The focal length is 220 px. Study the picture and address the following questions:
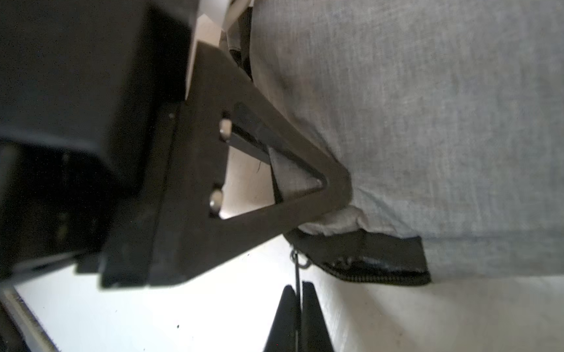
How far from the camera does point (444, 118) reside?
88 millimetres

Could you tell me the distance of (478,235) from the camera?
0.276 ft

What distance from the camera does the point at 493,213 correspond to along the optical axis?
80 millimetres

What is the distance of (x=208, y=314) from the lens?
150 millimetres

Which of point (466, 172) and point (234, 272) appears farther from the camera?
point (234, 272)

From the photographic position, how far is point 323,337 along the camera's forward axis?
0.219 ft

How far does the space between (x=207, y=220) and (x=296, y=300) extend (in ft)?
0.163

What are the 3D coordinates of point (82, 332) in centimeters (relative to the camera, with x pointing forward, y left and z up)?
(18.7, 16.4, -12.0)

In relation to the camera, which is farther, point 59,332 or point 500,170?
point 59,332

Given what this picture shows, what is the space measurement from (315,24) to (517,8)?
0.079 m

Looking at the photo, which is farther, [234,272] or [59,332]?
[59,332]

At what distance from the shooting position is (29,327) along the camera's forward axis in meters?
0.210

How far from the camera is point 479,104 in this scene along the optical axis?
83mm

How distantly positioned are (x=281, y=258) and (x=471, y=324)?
0.320 ft

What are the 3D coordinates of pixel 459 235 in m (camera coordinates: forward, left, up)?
(0.088, -0.073, -0.023)

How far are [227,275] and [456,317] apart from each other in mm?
130

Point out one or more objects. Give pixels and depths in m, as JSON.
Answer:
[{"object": "grey cloth", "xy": [451, 116], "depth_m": 0.087}]

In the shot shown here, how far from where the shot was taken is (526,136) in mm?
76
